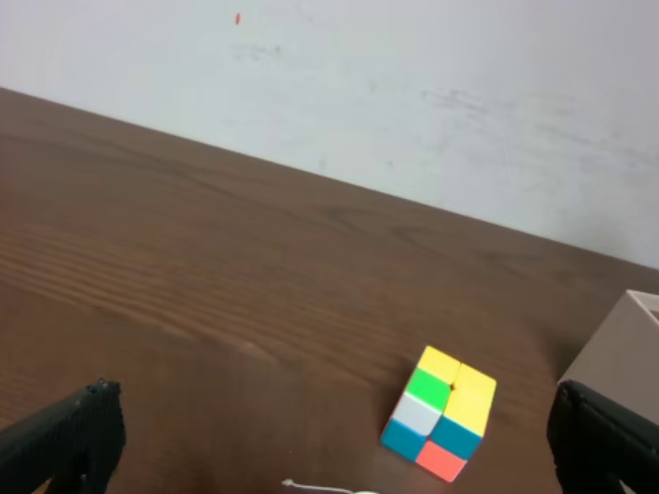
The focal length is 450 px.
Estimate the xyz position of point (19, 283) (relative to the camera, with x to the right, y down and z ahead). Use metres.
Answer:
(-0.229, 0.027, 0.327)

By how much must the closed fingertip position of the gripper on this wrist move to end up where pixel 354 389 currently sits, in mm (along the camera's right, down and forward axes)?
(19, 68, 224)

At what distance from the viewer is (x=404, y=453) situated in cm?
27.7

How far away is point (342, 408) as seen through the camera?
0.302 m

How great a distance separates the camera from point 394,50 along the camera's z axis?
53.1cm

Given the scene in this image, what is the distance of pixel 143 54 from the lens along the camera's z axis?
58.0cm

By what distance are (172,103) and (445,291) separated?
0.438 metres

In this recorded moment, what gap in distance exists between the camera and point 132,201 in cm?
45.8

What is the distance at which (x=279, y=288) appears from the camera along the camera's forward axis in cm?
39.5

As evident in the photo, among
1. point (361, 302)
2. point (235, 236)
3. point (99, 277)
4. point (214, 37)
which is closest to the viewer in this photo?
point (99, 277)

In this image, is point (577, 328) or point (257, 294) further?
point (577, 328)

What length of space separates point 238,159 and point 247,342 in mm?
340

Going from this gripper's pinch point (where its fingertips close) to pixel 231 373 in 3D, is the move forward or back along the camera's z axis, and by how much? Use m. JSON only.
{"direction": "forward", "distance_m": 0.209}

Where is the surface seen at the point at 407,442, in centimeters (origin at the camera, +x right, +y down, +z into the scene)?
(4.7, 12.0, 27.1)

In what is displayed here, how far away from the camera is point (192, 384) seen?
289 millimetres

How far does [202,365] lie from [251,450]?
0.232 feet

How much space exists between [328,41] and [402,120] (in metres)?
0.132

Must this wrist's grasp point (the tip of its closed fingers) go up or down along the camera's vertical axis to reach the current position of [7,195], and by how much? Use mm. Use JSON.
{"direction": "up", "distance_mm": 82}

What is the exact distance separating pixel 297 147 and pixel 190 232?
9.15 inches

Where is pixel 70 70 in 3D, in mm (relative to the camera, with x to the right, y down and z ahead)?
(-354, -241, 605)

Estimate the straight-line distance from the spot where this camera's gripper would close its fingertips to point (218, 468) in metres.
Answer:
0.187

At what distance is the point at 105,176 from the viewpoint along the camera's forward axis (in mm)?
487

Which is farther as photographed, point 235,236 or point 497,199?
point 497,199

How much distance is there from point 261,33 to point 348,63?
113mm

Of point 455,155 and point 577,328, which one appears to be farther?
point 455,155

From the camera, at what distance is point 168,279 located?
1.216 ft

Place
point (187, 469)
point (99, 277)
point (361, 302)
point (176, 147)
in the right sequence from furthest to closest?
point (176, 147) > point (361, 302) > point (99, 277) > point (187, 469)
